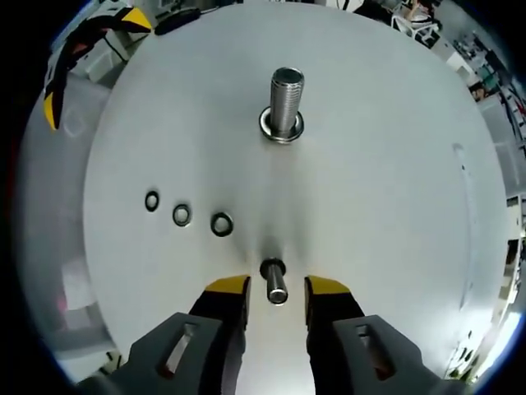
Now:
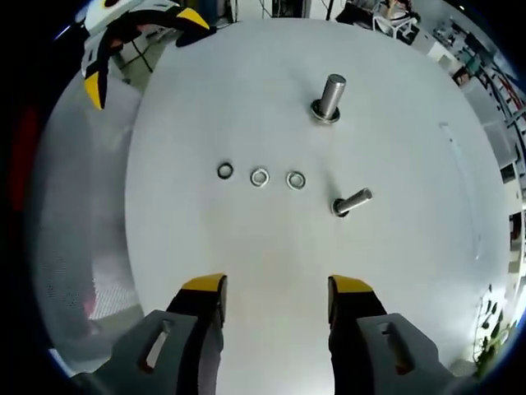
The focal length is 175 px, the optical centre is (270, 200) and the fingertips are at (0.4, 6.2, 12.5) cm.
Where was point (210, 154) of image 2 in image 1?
[143, 178]
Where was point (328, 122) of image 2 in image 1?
[284, 141]
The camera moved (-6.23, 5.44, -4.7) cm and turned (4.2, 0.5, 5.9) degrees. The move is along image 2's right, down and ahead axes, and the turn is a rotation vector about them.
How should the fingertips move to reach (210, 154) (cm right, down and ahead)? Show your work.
In image 1: (143, 178)
Lens distortion: too large to triangulate
Estimated depth ≈ 18.7 cm
Right of the camera ≈ -6.8 cm
Down from the camera ≈ -5.3 cm
Offset = (right, down, depth) − fingertips = (-6.8, -5.3, 18.7) − (0.4, 6.2, 12.5) = (-7.2, -11.5, 6.2) cm
Between the fingers? no
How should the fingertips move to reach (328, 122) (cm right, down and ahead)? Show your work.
In image 1: (284, 141)
Lens distortion: too large to triangulate
Estimated depth ≈ 17.9 cm
Right of the camera ≈ 6.7 cm
Down from the camera ≈ -9.1 cm
Offset = (right, down, depth) − fingertips = (6.7, -9.1, 17.9) − (0.4, 6.2, 12.5) = (6.3, -15.3, 5.4) cm
Between the fingers? no
